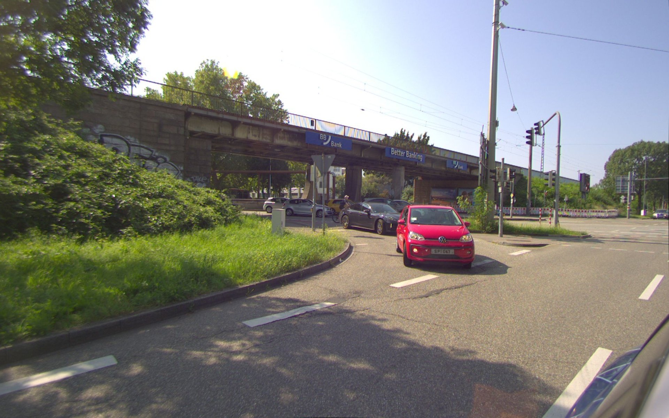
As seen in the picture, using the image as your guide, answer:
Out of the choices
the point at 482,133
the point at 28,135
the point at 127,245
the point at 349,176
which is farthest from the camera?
the point at 349,176

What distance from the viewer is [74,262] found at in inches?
250

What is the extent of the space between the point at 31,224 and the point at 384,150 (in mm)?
29208

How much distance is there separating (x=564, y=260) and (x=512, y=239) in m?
4.08

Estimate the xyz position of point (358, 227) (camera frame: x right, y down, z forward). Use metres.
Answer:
(1.52, 1.16, 18.56)

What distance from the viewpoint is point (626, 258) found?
31.4ft

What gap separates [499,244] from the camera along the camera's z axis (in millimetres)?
12740

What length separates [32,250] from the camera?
21.4 ft

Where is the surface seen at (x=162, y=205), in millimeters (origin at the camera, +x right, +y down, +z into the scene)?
(-4944, 6, 10203)

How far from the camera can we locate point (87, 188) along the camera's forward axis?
9475mm

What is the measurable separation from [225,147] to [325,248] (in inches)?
973

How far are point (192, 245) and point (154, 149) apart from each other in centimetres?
1340

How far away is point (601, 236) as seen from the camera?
16.4m

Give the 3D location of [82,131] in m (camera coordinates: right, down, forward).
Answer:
(-10.90, -3.12, 15.24)

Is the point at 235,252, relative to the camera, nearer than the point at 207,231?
Yes

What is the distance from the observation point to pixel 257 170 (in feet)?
181

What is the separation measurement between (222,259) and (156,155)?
15178 millimetres

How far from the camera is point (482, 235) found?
51.4 ft

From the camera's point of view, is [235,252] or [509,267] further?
[509,267]

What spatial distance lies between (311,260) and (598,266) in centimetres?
680

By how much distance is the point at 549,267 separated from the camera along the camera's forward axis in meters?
8.18

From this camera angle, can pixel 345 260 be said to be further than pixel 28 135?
No

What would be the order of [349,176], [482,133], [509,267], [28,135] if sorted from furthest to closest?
[349,176] > [482,133] > [28,135] > [509,267]
